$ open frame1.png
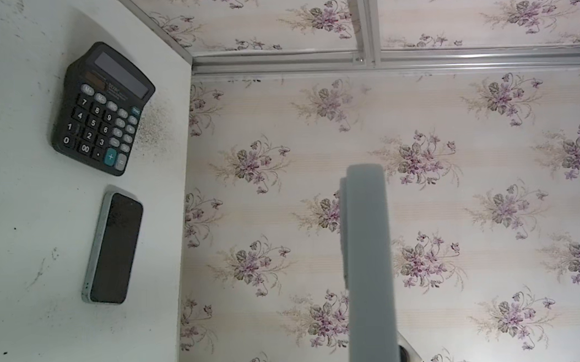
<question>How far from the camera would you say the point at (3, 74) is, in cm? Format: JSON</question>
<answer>{"result_cm": 48.4}</answer>
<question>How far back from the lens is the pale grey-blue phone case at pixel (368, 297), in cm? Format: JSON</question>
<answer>{"result_cm": 7.9}</answer>
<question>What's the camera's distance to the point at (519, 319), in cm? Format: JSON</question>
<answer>{"result_cm": 69.2}</answer>
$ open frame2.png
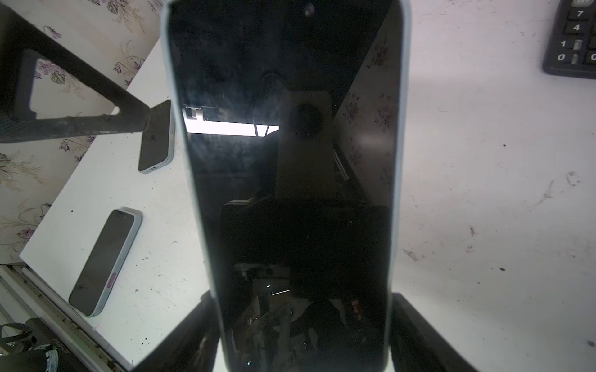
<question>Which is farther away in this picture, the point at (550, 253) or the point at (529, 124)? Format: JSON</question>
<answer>{"result": "point at (529, 124)"}</answer>
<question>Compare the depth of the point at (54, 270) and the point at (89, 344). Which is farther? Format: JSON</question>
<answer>{"result": "point at (54, 270)"}</answer>
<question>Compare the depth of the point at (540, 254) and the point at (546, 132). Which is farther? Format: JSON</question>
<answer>{"result": "point at (546, 132)"}</answer>
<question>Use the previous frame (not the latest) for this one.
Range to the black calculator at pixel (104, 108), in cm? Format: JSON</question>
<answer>{"result_cm": 58.6}</answer>
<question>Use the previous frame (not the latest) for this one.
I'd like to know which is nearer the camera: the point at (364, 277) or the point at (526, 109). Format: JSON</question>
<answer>{"result": "point at (364, 277)"}</answer>
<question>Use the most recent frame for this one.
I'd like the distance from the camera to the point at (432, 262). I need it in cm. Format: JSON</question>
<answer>{"result_cm": 21.2}</answer>
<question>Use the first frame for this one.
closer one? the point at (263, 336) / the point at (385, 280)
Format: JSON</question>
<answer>{"result": "point at (385, 280)"}</answer>
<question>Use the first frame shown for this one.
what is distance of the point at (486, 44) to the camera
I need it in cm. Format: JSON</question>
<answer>{"result_cm": 73.2}</answer>
